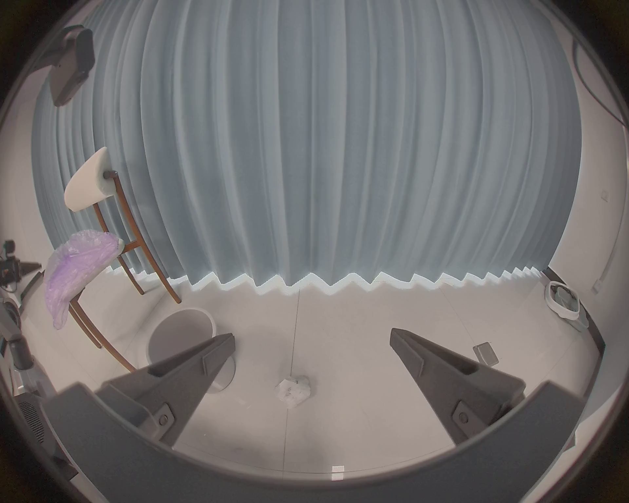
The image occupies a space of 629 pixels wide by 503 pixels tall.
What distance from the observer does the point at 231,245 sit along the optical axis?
2.590 ft

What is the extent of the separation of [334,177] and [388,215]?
0.855 feet

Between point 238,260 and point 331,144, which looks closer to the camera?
point 331,144

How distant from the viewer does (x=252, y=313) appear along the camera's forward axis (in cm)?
70.4

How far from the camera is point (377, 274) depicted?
2.689 ft

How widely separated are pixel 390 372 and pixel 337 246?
513 millimetres

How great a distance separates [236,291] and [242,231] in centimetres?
34.2

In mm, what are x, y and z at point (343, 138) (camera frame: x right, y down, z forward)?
(95, -359, 472)

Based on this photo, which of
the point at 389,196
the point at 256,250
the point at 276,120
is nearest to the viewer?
the point at 276,120

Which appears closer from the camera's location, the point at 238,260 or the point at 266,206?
the point at 266,206

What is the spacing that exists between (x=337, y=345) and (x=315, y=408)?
0.226 m

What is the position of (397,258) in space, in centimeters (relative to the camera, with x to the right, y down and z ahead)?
(40.9, 3.1, 78.4)

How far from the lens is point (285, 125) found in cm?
47.0

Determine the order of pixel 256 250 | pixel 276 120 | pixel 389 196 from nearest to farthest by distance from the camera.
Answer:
pixel 276 120, pixel 389 196, pixel 256 250

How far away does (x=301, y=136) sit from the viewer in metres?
0.515

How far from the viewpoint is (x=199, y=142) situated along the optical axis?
0.497 m

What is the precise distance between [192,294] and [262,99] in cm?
95.8

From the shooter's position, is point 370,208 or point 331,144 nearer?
point 331,144

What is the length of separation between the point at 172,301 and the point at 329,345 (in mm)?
848

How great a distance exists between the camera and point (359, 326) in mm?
624

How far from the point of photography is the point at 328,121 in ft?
1.543

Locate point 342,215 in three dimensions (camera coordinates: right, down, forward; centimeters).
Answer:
(11.0, -14.1, 64.1)

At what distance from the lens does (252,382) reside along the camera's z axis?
18.22 inches
